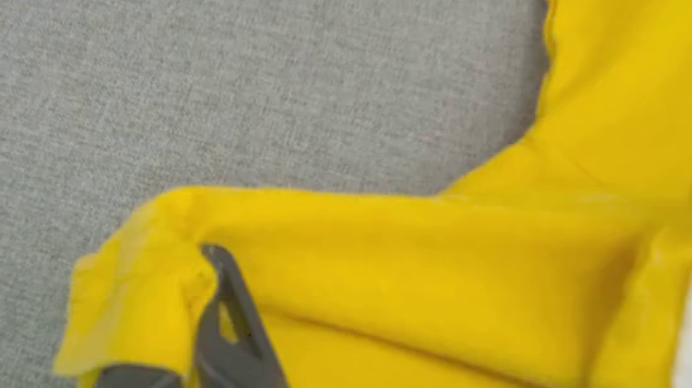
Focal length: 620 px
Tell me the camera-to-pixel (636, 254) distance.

14.3 centimetres

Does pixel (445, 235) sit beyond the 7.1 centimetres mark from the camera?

Yes

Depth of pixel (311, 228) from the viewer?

12.6 centimetres

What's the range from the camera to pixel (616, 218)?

14.7 centimetres

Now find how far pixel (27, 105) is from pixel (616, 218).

14.2 centimetres

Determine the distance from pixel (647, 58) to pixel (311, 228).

11.8 centimetres

